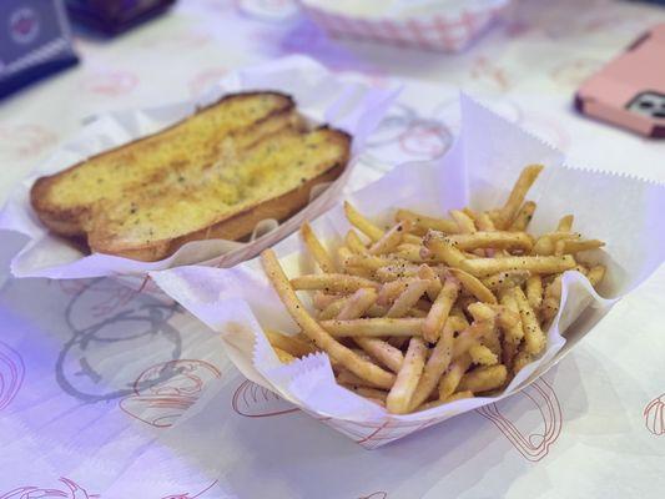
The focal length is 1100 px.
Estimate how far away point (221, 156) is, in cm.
60.4
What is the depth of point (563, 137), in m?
0.666
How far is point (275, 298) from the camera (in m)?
0.497
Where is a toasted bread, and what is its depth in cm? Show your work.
Pixel: (194, 180)
Opposite edges: (41, 220), (348, 137)
Apparent span = √((348 - 41)² + (220 - 137)²) = 318 px
Physical span ≈ 17.0 cm
Depth = focal length × physical span / apparent span = 1100 × 17.0 / 318 = 58.8 cm
